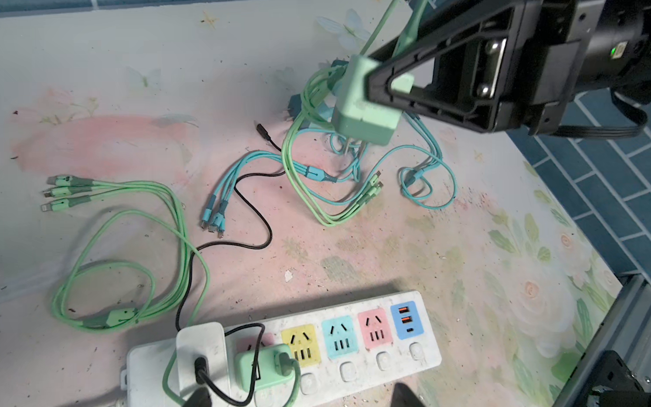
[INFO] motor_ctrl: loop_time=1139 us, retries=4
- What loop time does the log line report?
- 1139 us
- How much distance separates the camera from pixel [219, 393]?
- 168 millimeters.
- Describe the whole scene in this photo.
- A black robotic gripper holds a light green charger with green cable hanging from it, above a table with a faded floral pattern. Green, blue and black charging cables lie across the table. At the front, a white power strip with colourful sockets has chargers plugged into it.
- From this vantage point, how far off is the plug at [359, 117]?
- 200 millimeters.
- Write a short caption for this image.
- Robot gripper lifting a green charger above tangled cables
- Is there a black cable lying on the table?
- Yes, a black cable runs across the tabletop.
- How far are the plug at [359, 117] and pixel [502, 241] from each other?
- 402 millimeters.
